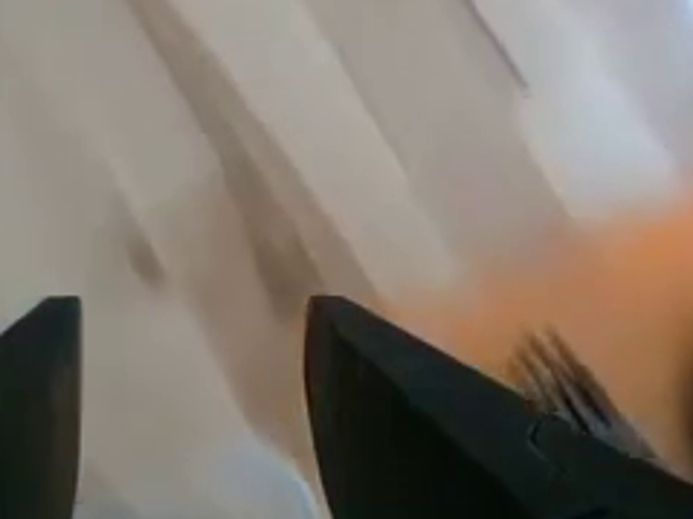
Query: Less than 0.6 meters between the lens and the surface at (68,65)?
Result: Yes
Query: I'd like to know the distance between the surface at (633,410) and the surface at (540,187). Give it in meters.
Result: 0.08
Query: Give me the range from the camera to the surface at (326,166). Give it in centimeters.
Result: 32
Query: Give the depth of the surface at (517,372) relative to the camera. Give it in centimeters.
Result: 32
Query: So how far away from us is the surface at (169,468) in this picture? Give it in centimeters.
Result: 29
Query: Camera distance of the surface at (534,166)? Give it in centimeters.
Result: 34
